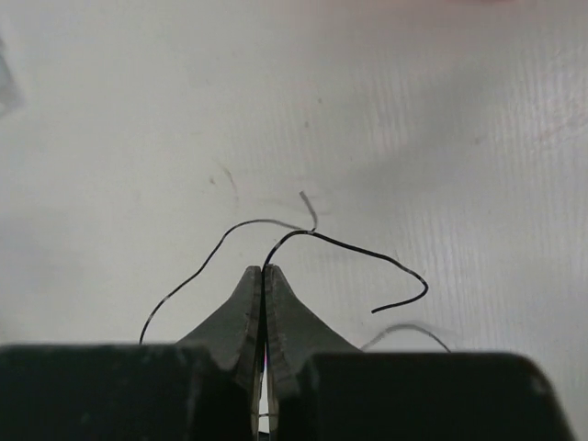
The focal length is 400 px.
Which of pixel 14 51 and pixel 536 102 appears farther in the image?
pixel 14 51

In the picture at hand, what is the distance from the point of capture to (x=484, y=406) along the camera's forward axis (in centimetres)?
3.0

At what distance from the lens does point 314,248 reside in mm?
281

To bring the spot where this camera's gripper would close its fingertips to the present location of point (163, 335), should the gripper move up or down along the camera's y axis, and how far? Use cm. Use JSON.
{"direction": "down", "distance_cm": 9.1}

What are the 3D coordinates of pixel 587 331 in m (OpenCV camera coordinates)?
(0.165, 0.062, 0.232)

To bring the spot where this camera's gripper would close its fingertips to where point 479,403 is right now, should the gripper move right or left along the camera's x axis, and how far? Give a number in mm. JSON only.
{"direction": "right", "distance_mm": 25}

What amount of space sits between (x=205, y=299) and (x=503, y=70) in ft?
0.869

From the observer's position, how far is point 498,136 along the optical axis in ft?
0.718

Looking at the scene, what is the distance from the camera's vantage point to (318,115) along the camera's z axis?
0.252 meters

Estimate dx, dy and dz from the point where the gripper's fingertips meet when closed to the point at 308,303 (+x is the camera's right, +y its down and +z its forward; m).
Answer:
(0.021, 0.043, 0.148)

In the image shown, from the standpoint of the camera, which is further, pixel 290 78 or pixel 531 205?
pixel 290 78

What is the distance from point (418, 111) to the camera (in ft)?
0.755

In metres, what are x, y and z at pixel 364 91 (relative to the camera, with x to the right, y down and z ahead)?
(0.041, -0.076, 0.238)

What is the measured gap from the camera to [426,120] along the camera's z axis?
0.754 ft

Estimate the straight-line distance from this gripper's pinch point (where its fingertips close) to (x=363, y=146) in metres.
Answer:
0.129

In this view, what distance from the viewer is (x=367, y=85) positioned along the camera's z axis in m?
0.236

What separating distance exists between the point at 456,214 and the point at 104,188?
284 millimetres

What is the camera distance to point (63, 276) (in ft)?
1.322

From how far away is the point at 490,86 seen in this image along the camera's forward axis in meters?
0.214

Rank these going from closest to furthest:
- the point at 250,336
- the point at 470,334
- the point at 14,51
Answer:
the point at 250,336 → the point at 470,334 → the point at 14,51

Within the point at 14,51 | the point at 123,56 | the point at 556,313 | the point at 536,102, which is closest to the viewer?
the point at 536,102

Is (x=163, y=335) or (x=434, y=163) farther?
(x=163, y=335)

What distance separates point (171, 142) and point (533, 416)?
30.2 cm

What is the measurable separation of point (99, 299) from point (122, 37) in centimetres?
25.1

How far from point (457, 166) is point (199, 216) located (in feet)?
0.615

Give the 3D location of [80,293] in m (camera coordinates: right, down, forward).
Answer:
(-0.225, 0.077, 0.400)

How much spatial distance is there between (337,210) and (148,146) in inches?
6.31
